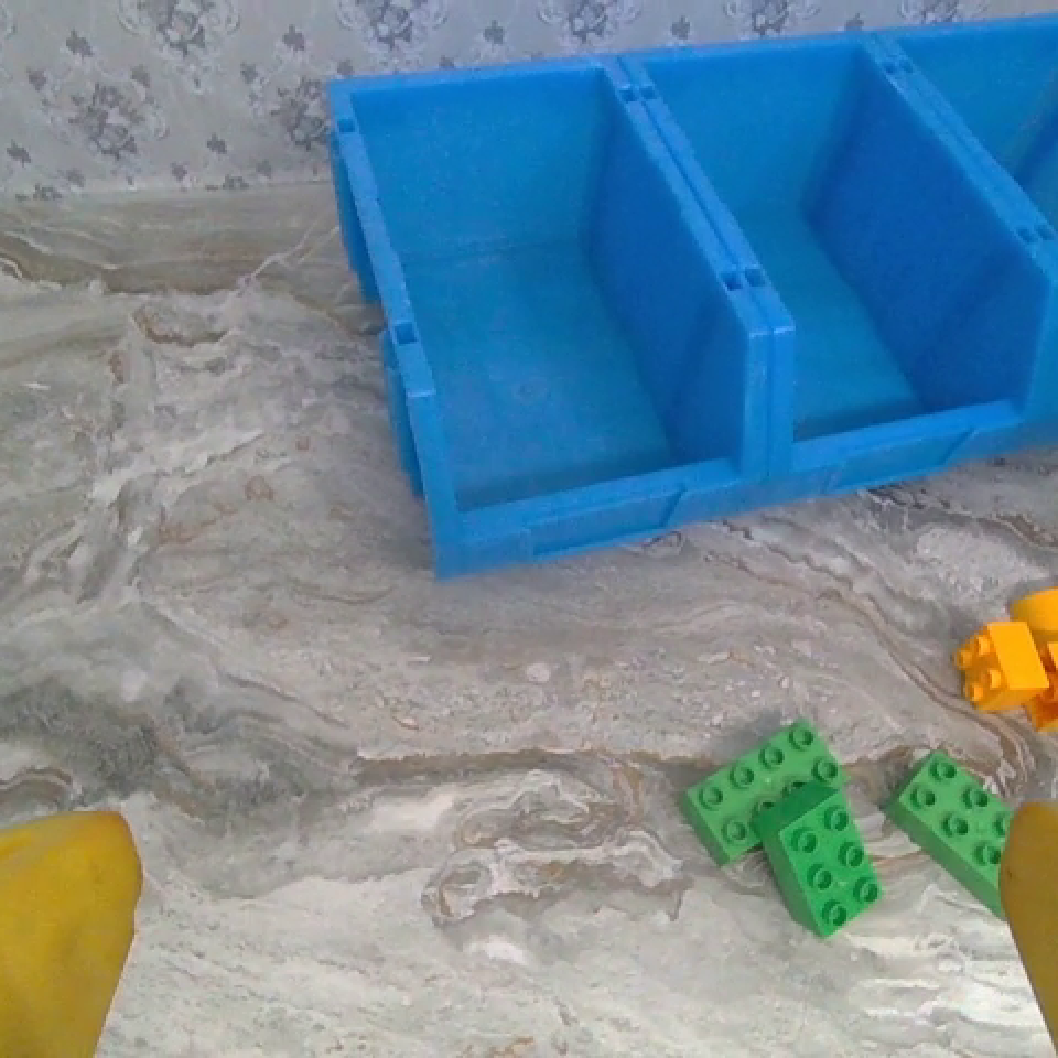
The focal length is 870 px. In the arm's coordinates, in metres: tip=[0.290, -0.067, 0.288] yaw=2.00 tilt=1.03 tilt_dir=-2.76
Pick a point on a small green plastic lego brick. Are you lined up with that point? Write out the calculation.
Small green plastic lego brick: pixel (721, 805)
Going straight down, the gripper lands at: (503, 1021)
Offset right in the picture ~ 0.084 m
Offset up in the picture ~ 0.076 m
Picture right, in the arm's axes = (cos(yaw), sin(yaw)) = (cos(2.00), sin(2.00)) = (-0.416, 0.909)
Picture up, in the arm's axes = (-sin(yaw), cos(yaw)) = (-0.909, -0.416)
Move = offset right * picture right + offset up * picture up = 0.084 * (-0.416, 0.909) + 0.076 * (-0.909, -0.416) = (-0.104, 0.045) m
Goal = tip + move = (0.290, -0.067) + (-0.104, 0.045) = (0.186, -0.022) m
Length of the move = sqrt((-0.104)**2 + 0.045**2) = 0.113 m
Lined up (within 0.02 m)? 0.113 >= 0.02, so no
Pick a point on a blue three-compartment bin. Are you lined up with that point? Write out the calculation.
Blue three-compartment bin: pixel (691, 285)
Going straight down, the gripper lands at: (503, 1021)
Offset right in the picture ~ 0.072 m
Offset up in the picture ~ 0.292 m
Picture right, in the arm's axes = (cos(yaw), sin(yaw)) = (cos(2.00), sin(2.00)) = (-0.416, 0.909)
Picture up, in the arm's axes = (-sin(yaw), cos(yaw)) = (-0.909, -0.416)
Move = offset right * picture right + offset up * picture up = 0.072 * (-0.416, 0.909) + 0.292 * (-0.909, -0.416) = (-0.295, -0.056) m
Goal = tip + move = (0.290, -0.067) + (-0.295, -0.056) = (-0.005, -0.123) m
Length of the move = sqrt((-0.295)**2 + (-0.056)**2) = 0.300 m
Lined up (within 0.02 m)? 0.300 >= 0.02, so no
